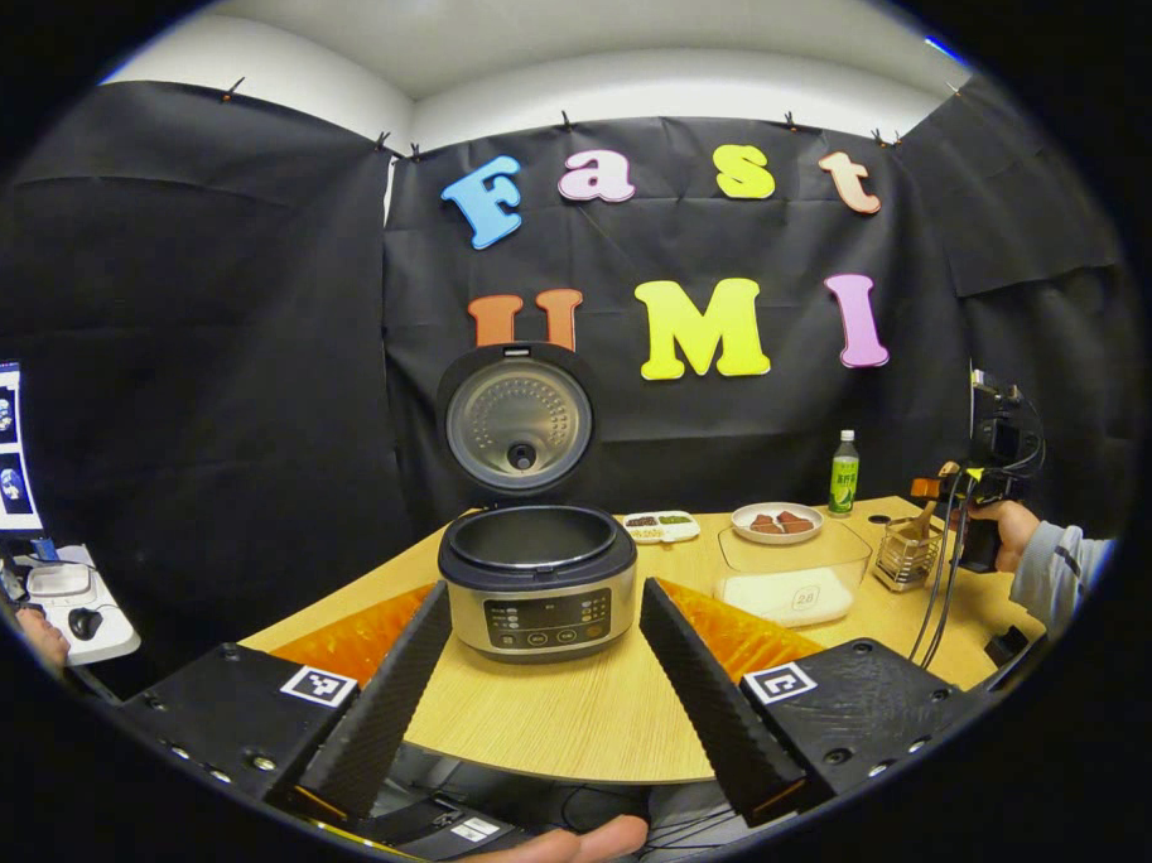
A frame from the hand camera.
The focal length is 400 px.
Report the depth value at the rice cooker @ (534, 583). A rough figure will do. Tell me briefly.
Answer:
Roughly 34 centimeters from the viewpoint.
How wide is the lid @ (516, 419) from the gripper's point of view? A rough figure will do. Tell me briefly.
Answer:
About 19 centimeters.
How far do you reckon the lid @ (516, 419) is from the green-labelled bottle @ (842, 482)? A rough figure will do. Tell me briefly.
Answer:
Approximately 71 centimeters.
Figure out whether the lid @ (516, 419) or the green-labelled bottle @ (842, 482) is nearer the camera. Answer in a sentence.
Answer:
It's the lid.
